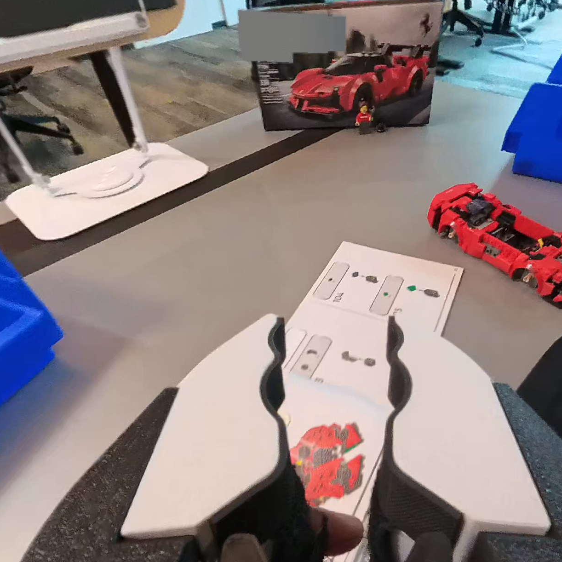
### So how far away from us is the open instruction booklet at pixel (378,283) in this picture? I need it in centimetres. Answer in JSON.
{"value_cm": 34.4}

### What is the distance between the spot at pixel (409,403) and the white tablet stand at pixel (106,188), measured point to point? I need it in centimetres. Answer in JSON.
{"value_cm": 54.7}

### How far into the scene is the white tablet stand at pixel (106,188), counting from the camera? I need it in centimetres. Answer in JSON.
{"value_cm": 54.8}

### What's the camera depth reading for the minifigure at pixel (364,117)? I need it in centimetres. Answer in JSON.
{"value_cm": 59.0}

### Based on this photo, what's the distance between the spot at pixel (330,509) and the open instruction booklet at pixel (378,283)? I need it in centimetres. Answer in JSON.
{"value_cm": 20.8}

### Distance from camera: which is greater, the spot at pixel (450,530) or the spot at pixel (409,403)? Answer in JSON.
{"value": "spot at pixel (409,403)"}

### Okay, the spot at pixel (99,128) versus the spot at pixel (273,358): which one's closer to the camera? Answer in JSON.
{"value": "spot at pixel (273,358)"}

